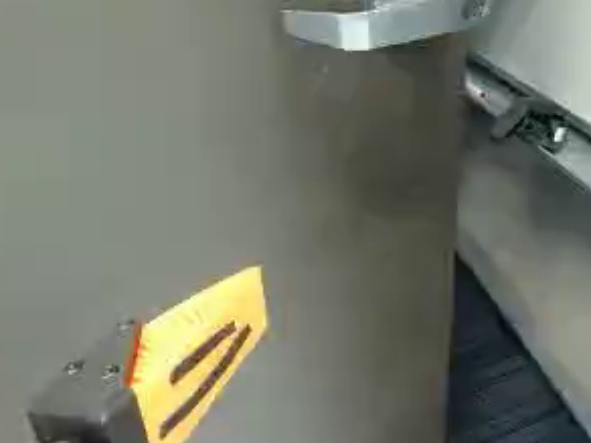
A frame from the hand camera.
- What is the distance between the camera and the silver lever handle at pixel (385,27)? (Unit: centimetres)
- 28.5 centimetres
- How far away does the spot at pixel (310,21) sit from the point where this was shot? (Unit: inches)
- 11.8 inches
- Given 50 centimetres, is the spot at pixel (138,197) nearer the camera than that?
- yep
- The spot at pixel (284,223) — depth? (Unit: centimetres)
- 40.7 centimetres
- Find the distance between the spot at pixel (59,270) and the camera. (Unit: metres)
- 0.341 metres
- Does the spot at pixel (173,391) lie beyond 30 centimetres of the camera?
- nope
